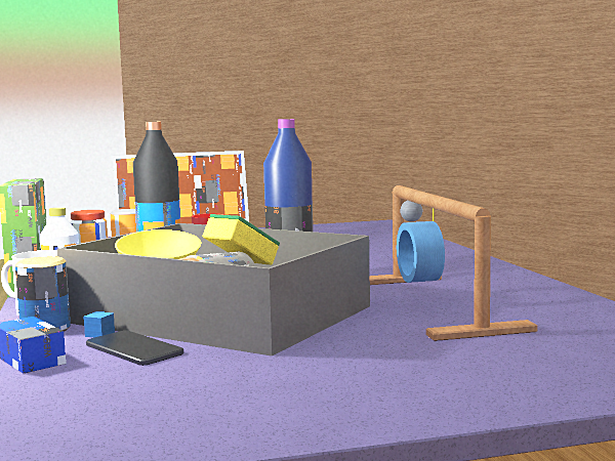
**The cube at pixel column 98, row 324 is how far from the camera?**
117.1 cm.

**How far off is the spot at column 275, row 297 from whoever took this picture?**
106.8 cm.

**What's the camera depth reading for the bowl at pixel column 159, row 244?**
134.9 cm.

